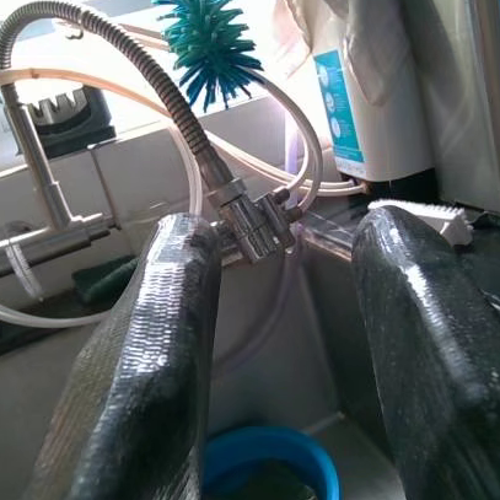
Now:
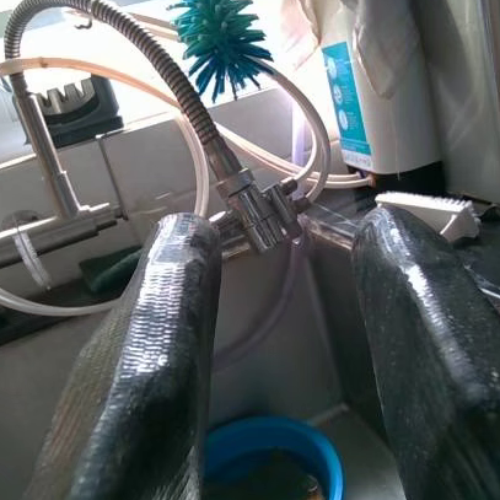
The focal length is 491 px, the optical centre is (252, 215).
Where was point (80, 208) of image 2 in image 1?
[72, 218]
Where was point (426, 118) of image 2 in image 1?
[418, 126]
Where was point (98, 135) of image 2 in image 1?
[90, 145]
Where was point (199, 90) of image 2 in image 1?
[190, 100]
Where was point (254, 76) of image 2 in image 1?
[245, 86]
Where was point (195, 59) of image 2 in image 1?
[186, 69]
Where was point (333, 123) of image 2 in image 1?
[325, 131]
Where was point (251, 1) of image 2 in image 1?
[241, 11]
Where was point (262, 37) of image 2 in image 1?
[252, 47]
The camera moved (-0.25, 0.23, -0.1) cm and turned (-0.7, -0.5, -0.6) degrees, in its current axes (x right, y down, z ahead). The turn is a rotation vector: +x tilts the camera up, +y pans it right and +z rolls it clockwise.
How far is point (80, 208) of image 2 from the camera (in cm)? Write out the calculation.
Same point in image 1: (72, 218)
Lens distortion: small
Corrected for the turn = (72, 218) rotated by (0.7, 0.5, 0.6) degrees = (77, 210)
Parallax in x = 77 - 80 = -3 px, too small to triangulate
Depth by eye ≈ 43.1 cm
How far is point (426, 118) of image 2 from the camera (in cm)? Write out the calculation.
Same point in image 1: (418, 126)
Lens distortion: small
Corrected for the turn = (418, 126) rotated by (0.7, 0.5, 0.6) degrees = (424, 121)
Parallax in y = 121 - 118 = 3 px, too small to triangulate
Depth by eye ≈ 39.1 cm
